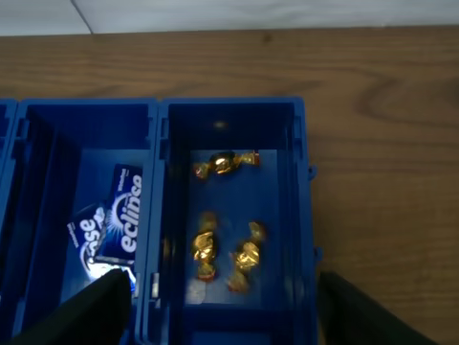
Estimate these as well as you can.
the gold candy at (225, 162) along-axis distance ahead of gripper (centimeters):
17.4
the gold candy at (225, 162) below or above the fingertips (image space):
above
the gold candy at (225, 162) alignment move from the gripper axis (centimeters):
0.5 left and 4.6 down
